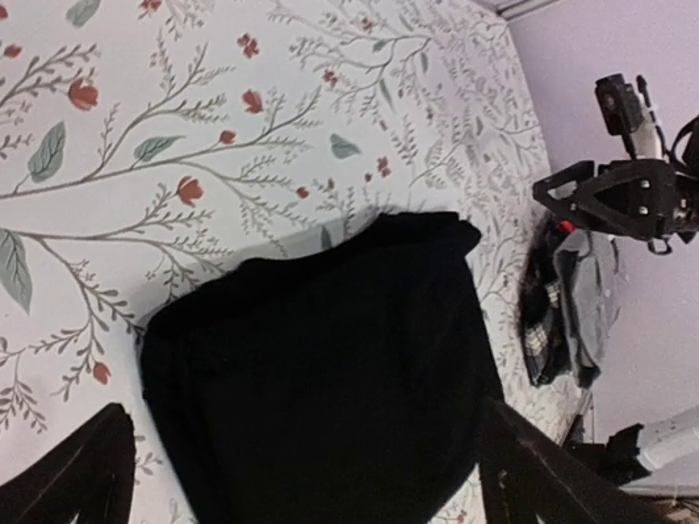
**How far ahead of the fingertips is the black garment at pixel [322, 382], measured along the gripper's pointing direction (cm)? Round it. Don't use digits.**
Twelve centimetres.

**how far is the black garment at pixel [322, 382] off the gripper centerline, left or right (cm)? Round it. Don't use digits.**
One centimetre right.

